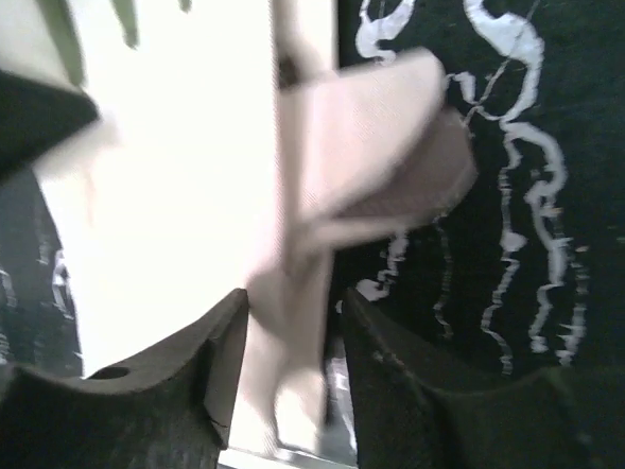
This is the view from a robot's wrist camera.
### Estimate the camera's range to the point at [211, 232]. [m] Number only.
0.182

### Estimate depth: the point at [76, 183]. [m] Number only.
0.199

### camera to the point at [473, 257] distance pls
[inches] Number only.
6.1

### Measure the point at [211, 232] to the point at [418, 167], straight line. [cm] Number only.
9.2

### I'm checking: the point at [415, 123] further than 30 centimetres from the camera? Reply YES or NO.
NO

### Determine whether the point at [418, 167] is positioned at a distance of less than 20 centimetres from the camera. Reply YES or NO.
YES

